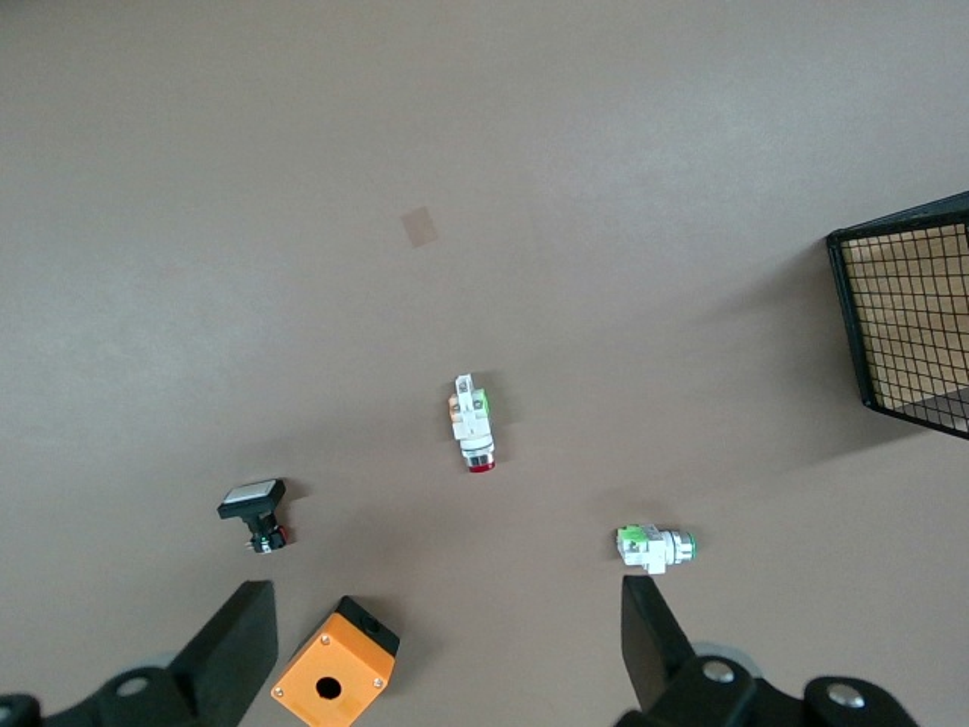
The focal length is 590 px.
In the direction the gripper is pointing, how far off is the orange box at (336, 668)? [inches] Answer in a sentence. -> Moving straight along its axis, the tool tip reaches the level of the orange box at (336, 668) after 12 inches.
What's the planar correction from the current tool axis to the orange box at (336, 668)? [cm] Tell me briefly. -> Go 12 centimeters to the left and 22 centimeters down.
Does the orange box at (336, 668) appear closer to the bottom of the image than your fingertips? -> Yes.
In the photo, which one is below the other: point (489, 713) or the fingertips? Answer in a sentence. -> Point (489, 713) appears below the fingertips in the photo.
